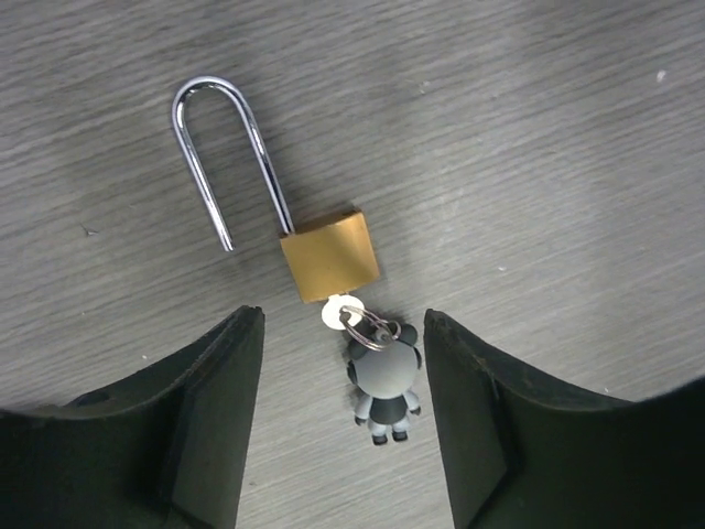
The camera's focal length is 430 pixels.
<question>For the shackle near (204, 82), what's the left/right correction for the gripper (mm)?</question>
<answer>41mm to the left, more or less.</answer>
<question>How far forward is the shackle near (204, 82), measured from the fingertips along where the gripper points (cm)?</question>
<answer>Estimated 4.2cm.</answer>
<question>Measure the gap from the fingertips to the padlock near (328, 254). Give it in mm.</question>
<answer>23mm, roughly.</answer>
